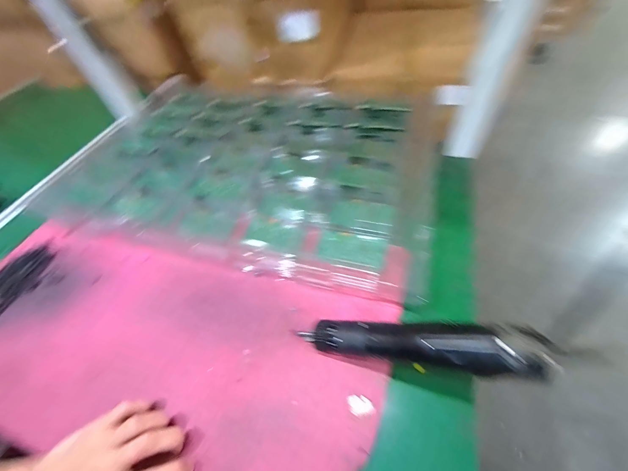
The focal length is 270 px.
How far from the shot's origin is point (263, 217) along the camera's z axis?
41.8 centimetres

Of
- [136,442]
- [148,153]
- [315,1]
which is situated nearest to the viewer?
[136,442]

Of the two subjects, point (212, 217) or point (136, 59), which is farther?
point (136, 59)

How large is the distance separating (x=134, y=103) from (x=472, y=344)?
0.884 metres

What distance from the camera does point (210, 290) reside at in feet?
1.200

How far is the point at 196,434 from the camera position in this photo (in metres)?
0.271

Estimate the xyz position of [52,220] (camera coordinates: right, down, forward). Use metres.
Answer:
(-0.464, -0.026, 0.479)

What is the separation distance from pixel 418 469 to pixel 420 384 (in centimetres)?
7.0

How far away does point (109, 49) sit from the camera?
3.092 ft

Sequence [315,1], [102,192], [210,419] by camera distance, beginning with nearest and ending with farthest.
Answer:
1. [210,419]
2. [102,192]
3. [315,1]

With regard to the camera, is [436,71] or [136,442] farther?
[436,71]

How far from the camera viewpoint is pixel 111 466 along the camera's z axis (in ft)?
0.777

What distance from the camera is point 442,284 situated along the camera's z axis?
324 millimetres

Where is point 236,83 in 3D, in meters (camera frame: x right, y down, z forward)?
(-0.304, -0.599, 1.064)

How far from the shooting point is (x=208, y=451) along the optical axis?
26.2 cm

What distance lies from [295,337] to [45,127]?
142.0 centimetres

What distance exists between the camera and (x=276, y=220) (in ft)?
1.346

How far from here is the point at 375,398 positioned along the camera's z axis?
27.2cm

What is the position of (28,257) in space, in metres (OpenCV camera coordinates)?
(-0.466, 0.036, 0.440)

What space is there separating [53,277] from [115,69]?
481mm

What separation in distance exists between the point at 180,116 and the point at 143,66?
727mm

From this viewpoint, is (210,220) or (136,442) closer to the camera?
(136,442)

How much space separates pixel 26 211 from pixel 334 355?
63.9 cm
